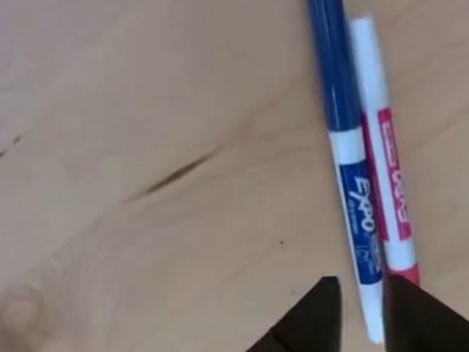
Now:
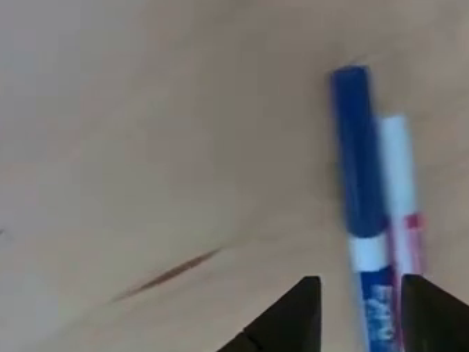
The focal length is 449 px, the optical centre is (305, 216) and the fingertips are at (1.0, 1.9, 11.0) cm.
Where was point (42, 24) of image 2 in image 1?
out of view
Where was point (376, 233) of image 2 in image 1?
[353, 127]
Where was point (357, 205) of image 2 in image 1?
[334, 103]
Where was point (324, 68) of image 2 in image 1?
out of view
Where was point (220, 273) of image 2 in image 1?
[217, 174]
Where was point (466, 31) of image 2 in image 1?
out of view
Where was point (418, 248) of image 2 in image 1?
[391, 141]
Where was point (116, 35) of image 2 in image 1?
out of view
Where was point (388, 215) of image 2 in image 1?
[362, 110]
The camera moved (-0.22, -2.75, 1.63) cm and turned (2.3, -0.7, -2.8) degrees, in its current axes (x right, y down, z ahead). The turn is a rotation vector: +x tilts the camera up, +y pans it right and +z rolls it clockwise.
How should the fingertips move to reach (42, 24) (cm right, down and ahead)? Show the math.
Same point in image 1: out of view, so can't triangulate
Depth ~ 10.7 cm
Right of the camera = (x - centre x) * depth / focal length = (42 - 305) * 10.7 / 449 = -6.3 cm
Down from the camera = (y - centre y) * depth / focal length = (24 - 216) * 10.7 / 449 = -4.6 cm
From the fingertips = (right, down, depth) - fingertips = (-6.3, -4.6, 10.7) - (1.0, 1.9, 11.0) = (-7.3, -6.5, -0.3) cm
Would closing now pinch that exact spot? no
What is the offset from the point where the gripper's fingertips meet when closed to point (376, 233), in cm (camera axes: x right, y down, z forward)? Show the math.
Same point in image 1: (353, 127)
Lens distortion: small
Corrected for the turn = (353, 127) rotated by (-2.3, 0.7, 2.8) degrees = (362, 148)
Disparity in y = 148 - 233 = -85 px
Pixels from centre = 148 - 216 = -68 px
Depth = (focal length * move down - pixels from centre * move ahead) / disparity = (449 * (-2.75) - (-68) * 1.63) / (-85) = (-1234.75 - (-110.84)) / (-85) = -1123.91 / (-85) = 13.2 cm
Right of the camera = (x - centre x) * depth / focal length = (376 - 305) * 13.2 / 449 = 2.1 cm
Down from the camera = (y - centre y) * depth / focal length = (233 - 216) * 13.2 / 449 = 0.5 cm
From the fingertips = (right, down, depth) - fingertips = (2.1, 0.5, 13.2) - (1.0, 1.9, 11.0) = (1.1, -1.4, 2.2) cm
Would closing now pinch that exact spot? no
